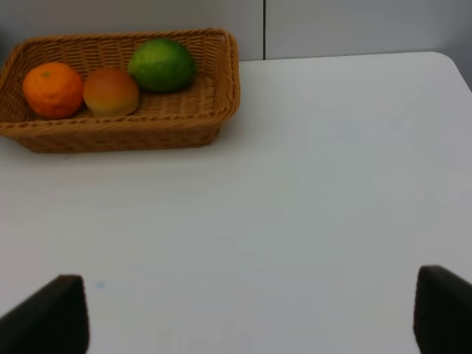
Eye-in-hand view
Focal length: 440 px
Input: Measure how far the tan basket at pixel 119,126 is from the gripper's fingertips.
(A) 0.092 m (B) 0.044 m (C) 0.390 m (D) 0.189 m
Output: C
